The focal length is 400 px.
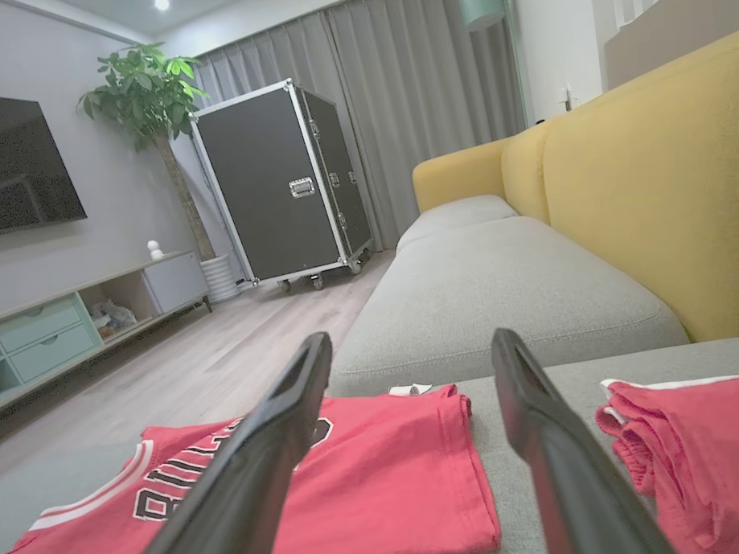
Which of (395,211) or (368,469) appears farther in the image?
(395,211)

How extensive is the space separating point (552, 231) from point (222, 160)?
2261 millimetres

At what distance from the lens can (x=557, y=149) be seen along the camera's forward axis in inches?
47.23

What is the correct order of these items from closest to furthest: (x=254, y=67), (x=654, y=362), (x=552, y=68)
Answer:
(x=654, y=362), (x=552, y=68), (x=254, y=67)

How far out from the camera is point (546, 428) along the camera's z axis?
70 millimetres

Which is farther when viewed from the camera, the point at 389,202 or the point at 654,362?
the point at 389,202

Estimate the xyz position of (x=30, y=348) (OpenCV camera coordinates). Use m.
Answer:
(-1.543, 0.328, 1.877)

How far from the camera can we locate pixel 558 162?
3.976 feet

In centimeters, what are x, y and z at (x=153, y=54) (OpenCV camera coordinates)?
(-153.3, -158.8, 306.6)

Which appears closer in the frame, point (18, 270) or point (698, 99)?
point (698, 99)

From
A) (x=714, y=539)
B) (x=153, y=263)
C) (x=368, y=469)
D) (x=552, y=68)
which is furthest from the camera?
(x=153, y=263)

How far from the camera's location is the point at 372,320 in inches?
29.88

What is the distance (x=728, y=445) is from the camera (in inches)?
7.15

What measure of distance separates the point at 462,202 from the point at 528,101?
127.2cm

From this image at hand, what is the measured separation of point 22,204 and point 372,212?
2380 mm

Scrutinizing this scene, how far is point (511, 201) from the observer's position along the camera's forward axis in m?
2.192

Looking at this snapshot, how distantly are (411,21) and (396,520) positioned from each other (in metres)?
3.797

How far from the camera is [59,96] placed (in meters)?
2.710

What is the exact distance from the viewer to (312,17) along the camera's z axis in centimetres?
345.1

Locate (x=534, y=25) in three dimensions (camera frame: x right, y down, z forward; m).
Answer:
(0.987, -1.507, 2.386)

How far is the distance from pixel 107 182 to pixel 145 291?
0.881 meters

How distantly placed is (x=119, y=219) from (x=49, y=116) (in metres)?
0.704

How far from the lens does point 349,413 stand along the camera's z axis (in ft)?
1.288
